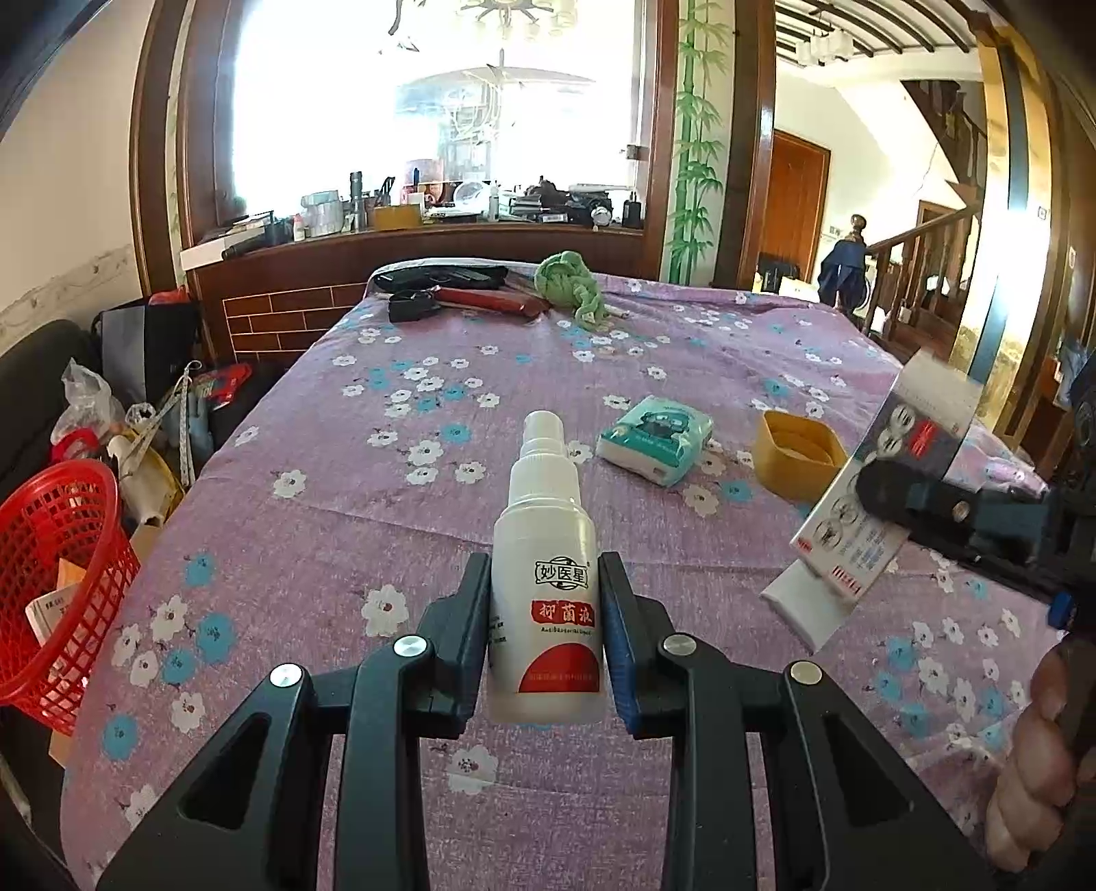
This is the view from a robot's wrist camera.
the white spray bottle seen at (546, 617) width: 1.1 inches.
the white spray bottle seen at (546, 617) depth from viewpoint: 3.8 inches.
